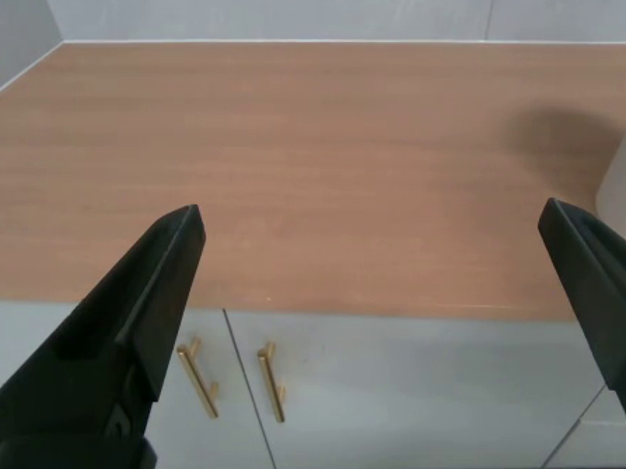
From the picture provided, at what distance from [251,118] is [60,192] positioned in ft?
0.78

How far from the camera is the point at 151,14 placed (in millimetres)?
787

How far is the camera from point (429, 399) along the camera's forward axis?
48.7cm

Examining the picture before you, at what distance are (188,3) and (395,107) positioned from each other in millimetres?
418

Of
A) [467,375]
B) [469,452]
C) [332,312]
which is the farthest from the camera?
[469,452]

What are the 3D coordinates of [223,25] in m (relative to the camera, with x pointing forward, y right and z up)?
(0.788, -0.153, 0.359)

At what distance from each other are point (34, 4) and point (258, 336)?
71.6 centimetres

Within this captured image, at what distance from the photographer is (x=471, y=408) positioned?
49.9 centimetres

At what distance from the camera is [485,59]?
70.7 cm

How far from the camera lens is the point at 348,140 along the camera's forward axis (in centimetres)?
54.5

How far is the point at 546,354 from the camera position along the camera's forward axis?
40.3cm

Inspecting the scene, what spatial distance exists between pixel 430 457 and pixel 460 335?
0.35 m

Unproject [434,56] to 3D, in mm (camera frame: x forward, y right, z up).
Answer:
(718, 196, 287)

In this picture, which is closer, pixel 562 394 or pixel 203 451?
pixel 562 394

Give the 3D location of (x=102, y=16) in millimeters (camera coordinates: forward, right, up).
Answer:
(799, -361, 377)

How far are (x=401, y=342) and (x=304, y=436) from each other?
0.28m

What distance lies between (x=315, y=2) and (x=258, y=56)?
131 mm

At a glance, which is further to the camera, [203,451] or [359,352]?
[203,451]

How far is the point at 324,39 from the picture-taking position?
2.576 feet

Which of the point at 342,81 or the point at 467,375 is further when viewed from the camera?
the point at 342,81

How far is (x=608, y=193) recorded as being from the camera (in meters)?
0.40

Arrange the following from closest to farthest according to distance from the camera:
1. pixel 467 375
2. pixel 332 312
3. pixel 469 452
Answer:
pixel 332 312 < pixel 467 375 < pixel 469 452

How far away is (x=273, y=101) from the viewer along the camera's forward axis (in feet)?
2.06
